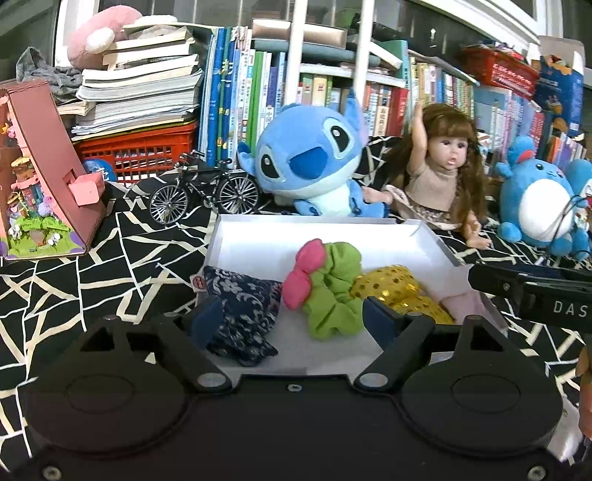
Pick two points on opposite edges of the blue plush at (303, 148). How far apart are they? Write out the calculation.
Actual size ≈ 15.9 cm
Edge pixels: (291, 104), (321, 215)
Apparent size = √((321 − 291)² + (215 − 104)²) = 115 px
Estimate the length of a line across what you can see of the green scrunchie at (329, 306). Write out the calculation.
Actual size ≈ 8.3 cm
Edge pixels: (330, 243), (333, 333)
Apparent size = √((333 − 330)² + (333 − 243)²) = 90 px
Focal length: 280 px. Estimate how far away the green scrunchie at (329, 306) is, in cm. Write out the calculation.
Distance from the camera = focal length × actual size / apparent size = 280 × 8.3 / 90 = 25.8 cm
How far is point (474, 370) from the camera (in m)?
0.052
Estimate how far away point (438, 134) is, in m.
0.374
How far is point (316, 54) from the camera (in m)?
0.386
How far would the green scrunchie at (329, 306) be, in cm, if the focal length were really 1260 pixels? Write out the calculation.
Distance from the camera = focal length × actual size / apparent size = 1260 × 8.3 / 90 = 116.2 cm
